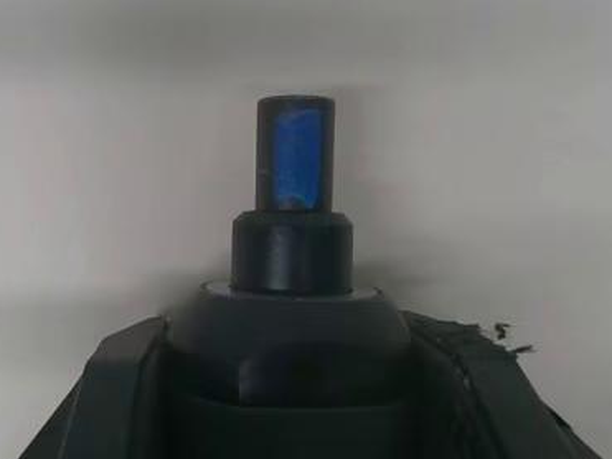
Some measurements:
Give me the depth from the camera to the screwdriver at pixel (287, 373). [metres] 0.078
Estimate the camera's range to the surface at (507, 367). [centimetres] 7.7
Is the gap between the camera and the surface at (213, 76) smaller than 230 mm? Yes
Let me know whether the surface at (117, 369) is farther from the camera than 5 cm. Yes
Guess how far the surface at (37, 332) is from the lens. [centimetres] 10.3
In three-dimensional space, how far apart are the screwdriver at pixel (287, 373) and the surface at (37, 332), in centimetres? 4.9
